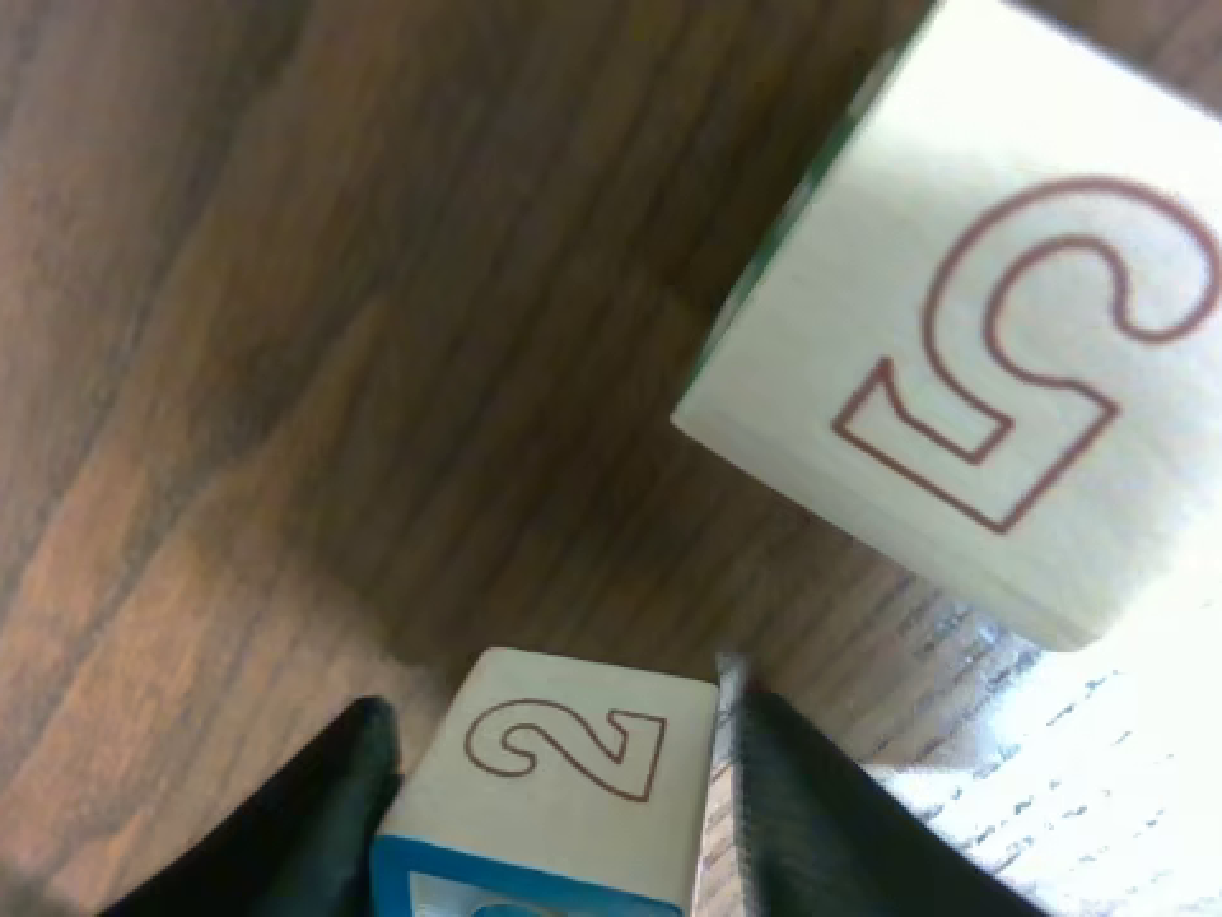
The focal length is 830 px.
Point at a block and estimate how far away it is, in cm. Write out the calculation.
Location: (1039, 368)
Edge pixels: (922, 575), (1194, 108)
Apparent span = √((1194 - 922)² + (575 - 108)²) = 540 px
Actual span ≈ 2.9 cm
Depth = focal length · actual span / apparent span = 830 · 2.9 / 540 = 4.5 cm
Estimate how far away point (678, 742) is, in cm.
8.5
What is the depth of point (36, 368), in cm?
10.7
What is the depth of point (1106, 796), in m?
0.087
